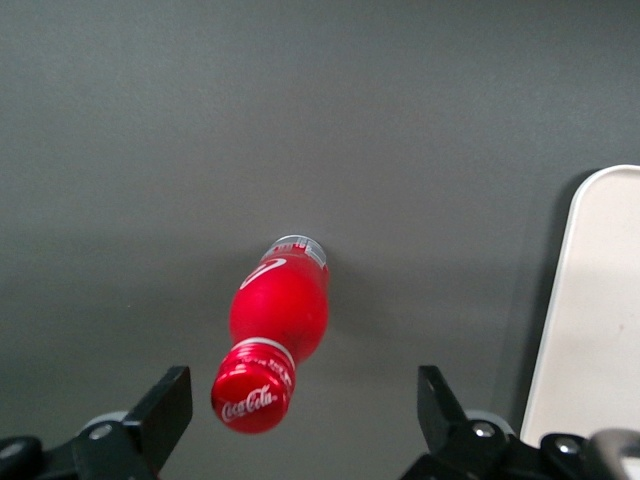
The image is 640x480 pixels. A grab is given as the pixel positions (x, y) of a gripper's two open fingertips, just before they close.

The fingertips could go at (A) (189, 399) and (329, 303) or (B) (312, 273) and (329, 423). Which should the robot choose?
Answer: A

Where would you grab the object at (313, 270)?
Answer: [[212, 321], [323, 366]]

